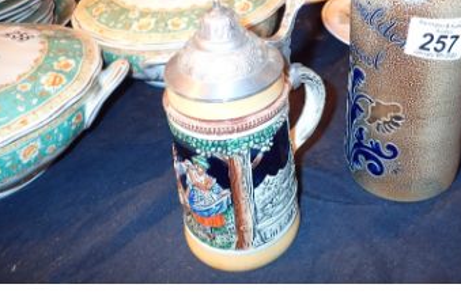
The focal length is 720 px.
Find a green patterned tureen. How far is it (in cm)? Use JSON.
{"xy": [176, 7], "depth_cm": 69.9}
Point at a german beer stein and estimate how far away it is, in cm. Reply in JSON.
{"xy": [237, 139], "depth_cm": 51.9}
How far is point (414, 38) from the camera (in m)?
0.55
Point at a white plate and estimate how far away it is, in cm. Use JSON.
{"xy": [343, 21], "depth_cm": 85.5}
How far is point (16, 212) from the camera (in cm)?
62.0
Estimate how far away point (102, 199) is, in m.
0.64
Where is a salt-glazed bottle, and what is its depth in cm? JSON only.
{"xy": [414, 52], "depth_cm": 55.4}
